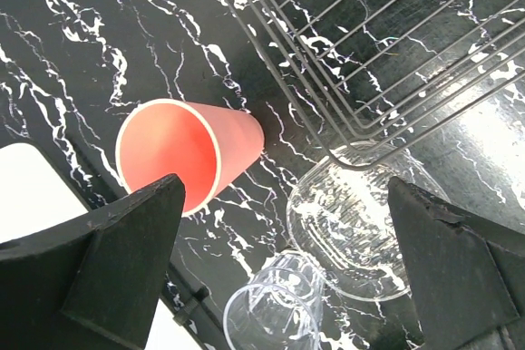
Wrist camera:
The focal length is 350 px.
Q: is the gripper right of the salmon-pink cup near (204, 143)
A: Yep
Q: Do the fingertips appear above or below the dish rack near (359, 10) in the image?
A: Below
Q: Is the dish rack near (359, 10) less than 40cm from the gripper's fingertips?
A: Yep
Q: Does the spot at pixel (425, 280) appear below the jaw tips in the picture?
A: Yep
